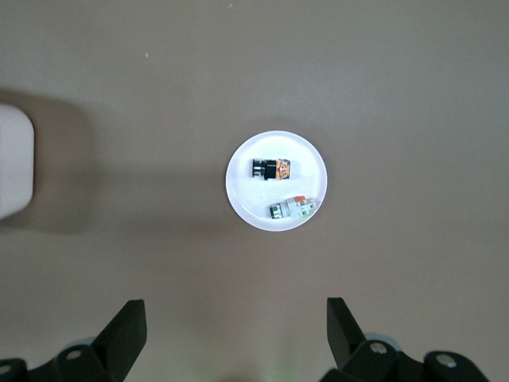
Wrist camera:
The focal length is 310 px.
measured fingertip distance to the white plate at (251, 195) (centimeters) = 42.0
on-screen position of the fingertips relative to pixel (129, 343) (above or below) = above
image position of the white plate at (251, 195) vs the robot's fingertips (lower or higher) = higher
